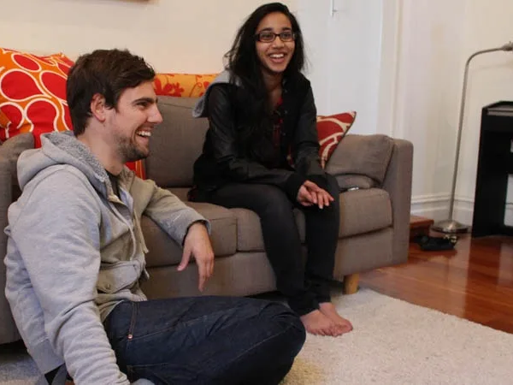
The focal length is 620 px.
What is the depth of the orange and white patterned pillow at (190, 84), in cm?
261.1
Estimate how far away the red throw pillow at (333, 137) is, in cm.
247.5
